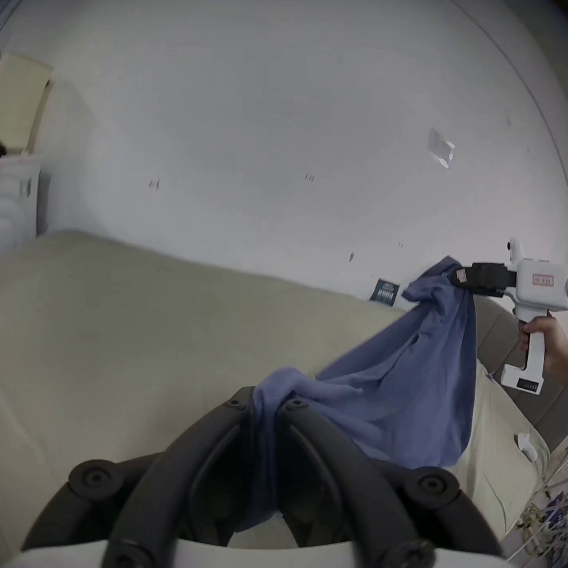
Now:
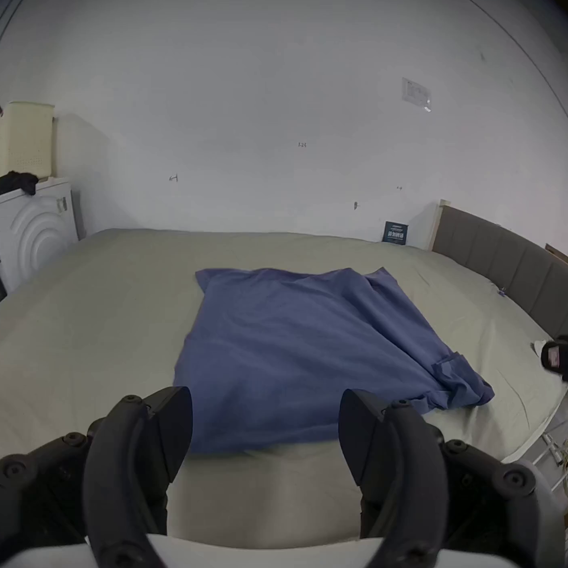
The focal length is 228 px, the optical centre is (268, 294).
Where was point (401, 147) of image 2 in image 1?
[412, 202]
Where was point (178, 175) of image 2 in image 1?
[160, 183]
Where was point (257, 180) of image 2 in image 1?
[249, 209]
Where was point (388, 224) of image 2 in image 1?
[380, 282]
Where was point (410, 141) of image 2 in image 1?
[423, 197]
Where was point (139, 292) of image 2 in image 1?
[74, 350]
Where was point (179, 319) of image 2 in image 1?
[120, 416]
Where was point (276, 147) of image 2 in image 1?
[280, 175]
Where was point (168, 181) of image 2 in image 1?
[148, 188]
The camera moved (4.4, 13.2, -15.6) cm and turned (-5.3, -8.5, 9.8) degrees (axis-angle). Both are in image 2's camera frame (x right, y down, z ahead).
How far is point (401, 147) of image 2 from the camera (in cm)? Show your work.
In image 1: (412, 202)
Lens distortion: too large to triangulate
Depth by eye ~ 98.0 cm
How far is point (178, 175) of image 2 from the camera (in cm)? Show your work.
In image 1: (160, 183)
Lens distortion: too large to triangulate
Depth by eye ~ 100.8 cm
